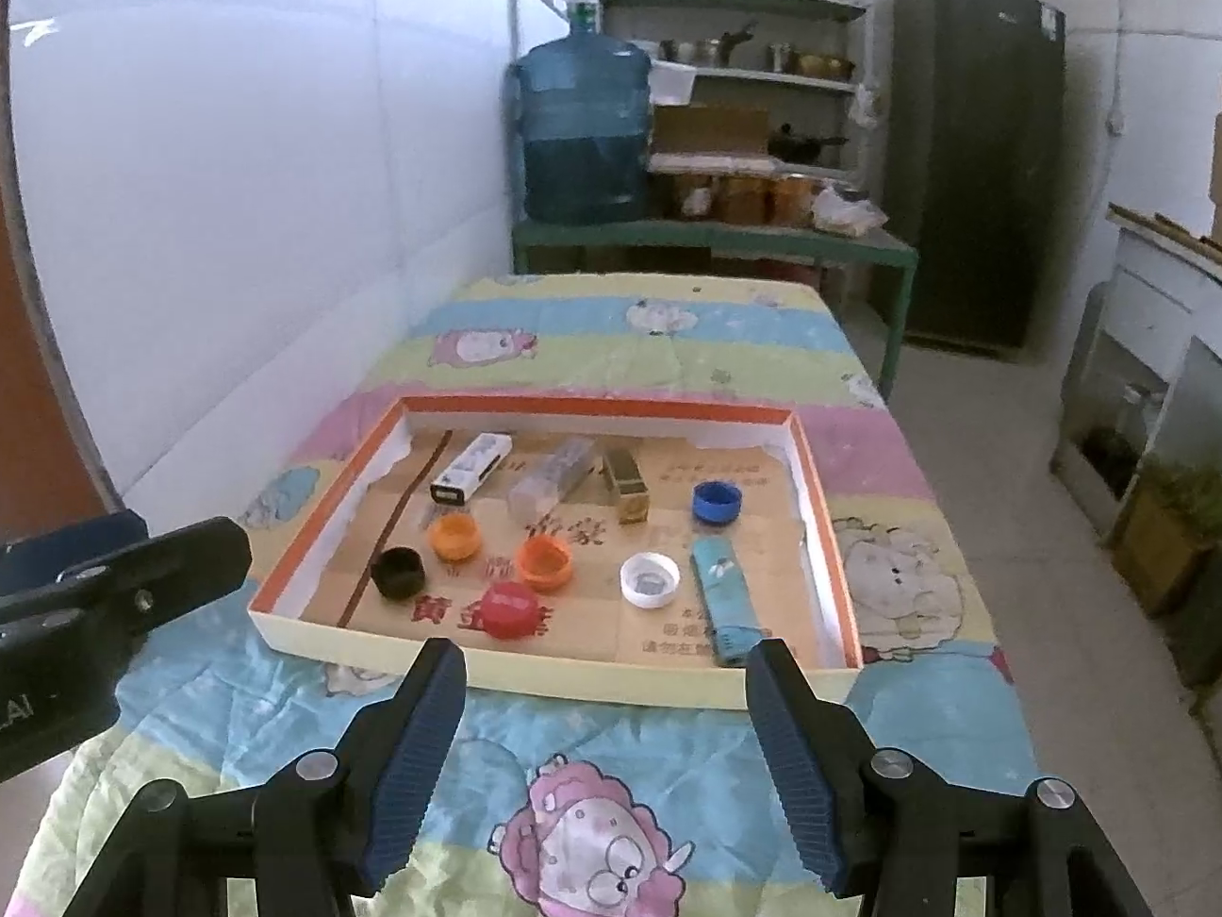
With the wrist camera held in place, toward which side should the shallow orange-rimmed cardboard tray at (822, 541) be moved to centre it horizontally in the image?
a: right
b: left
b
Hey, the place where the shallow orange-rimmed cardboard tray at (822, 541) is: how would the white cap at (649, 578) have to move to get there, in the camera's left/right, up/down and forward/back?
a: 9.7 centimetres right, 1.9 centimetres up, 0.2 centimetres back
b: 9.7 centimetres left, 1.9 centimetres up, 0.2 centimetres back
a
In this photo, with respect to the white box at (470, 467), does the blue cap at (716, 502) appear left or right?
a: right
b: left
a
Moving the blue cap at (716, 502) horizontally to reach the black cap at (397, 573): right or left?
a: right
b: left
b
